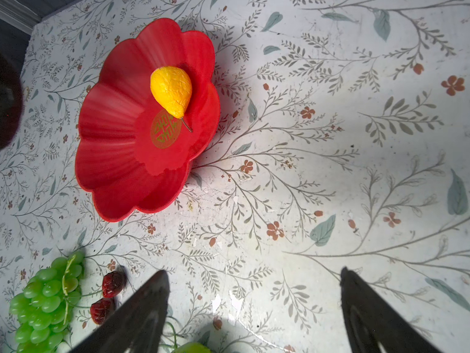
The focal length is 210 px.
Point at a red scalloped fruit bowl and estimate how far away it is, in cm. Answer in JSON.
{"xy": [136, 151], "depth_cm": 32.4}
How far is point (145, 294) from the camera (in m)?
0.07
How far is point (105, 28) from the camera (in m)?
0.43
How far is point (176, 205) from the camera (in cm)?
27.8
